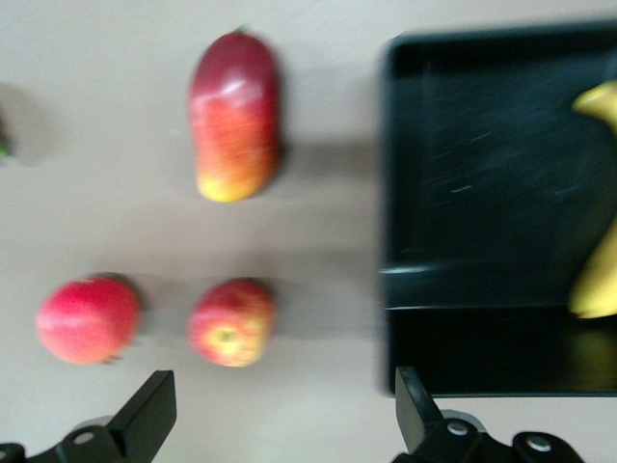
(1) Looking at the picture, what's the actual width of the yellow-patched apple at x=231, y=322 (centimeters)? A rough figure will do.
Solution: 7 cm.
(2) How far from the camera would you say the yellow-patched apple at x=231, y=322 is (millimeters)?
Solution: 308 mm.
